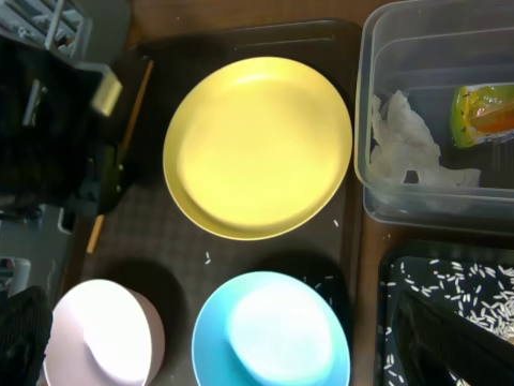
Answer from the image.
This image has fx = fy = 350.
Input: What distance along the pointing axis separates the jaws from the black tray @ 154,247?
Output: 23.4 cm.
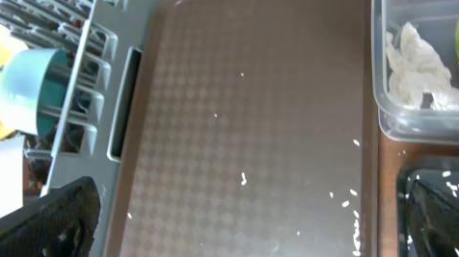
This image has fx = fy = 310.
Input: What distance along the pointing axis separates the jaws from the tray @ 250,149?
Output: 21.6 cm.
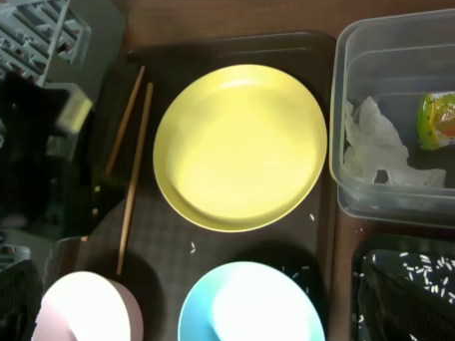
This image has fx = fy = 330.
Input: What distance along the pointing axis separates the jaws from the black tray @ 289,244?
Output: 18.1 cm.
